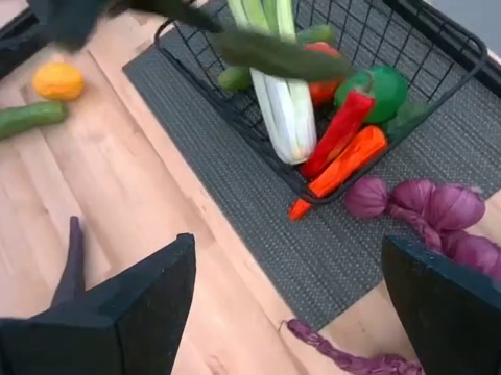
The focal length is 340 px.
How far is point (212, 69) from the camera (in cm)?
50.6
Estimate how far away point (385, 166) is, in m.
0.421
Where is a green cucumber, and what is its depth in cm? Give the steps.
Position in the image: (12, 121)
Edge pixels: (13, 107), (21, 132)
Size in the image = √((21 - 13)² + (132 - 107)²) = 26 px
Real size ≈ 3.9 cm
Depth = focal length × real size / size in the image = 340 × 3.9 / 26 = 51.0 cm
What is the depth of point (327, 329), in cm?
38.7
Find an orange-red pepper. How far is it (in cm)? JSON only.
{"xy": [366, 146], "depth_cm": 39.3}
